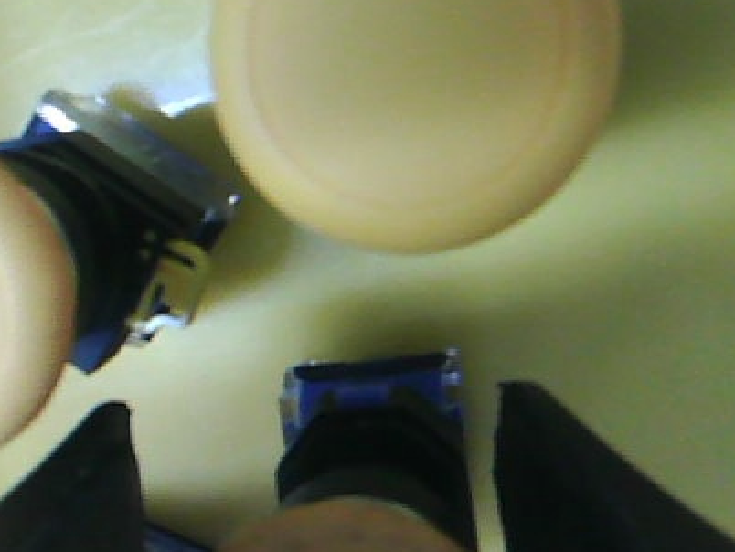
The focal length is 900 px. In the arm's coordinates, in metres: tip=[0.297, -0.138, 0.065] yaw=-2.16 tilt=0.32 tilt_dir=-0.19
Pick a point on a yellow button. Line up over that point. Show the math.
Yellow button: at (414, 42)
Going straight down, the gripper lands at: (331, 465)
Gap right in the picture ≈ 0.012 m
Gap up in the picture ≈ 0.050 m
Picture right, in the arm's axes = (cos(yaw), sin(yaw)) = (cos(-2.16), sin(-2.16)) = (-0.556, -0.831)
Picture up, in the arm's axes = (-sin(yaw), cos(yaw)) = (0.831, -0.556)
Move = gap right · picture right + gap up · picture up = 0.012 · (-0.556, -0.831) + 0.050 · (0.831, -0.556) = (0.035, -0.038) m
Target = tip + move = (0.297, -0.138) + (0.035, -0.038) = (0.332, -0.176) m
Length of the move = √(0.035² + (-0.038)²) = 0.052 m
Already lined up (within 0.02 m)? 0.052 ≥ 0.02, so no
